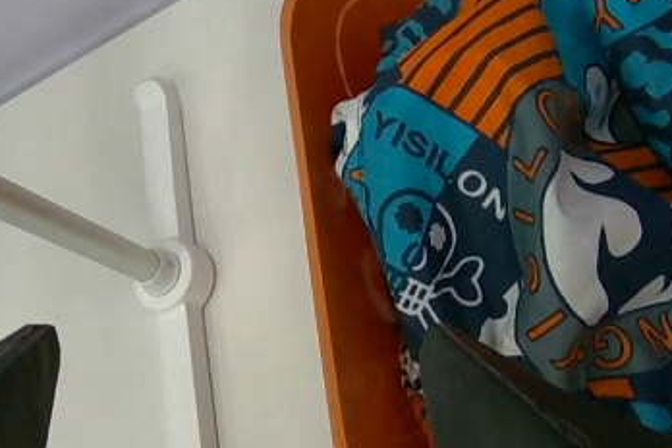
**left/right distance from the fingertips to the fabric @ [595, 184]
(A) right 0.139 m
(B) left 0.139 m**
A

**Along the tool's pointing axis, how far past the tip is the fabric?
(A) 0.125 m
(B) 0.086 m**
A

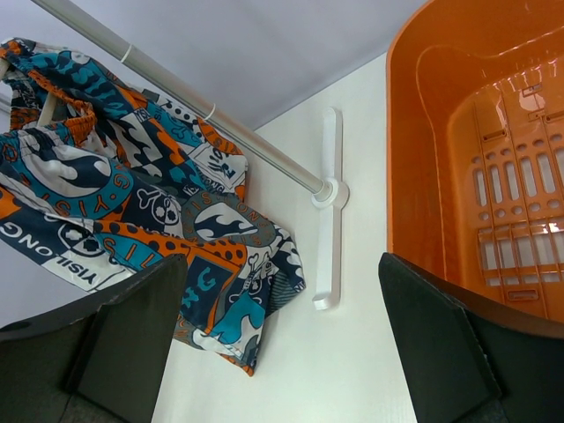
**left/right distance from the fingertips to the fabric @ [112, 189]
(A) left 0.203 m
(B) right 0.203 m**
A

**Along the tool's pointing axis, how far past the tip is the fabric @ [112, 189]?
(A) 0.113 m
(B) 0.206 m**
B

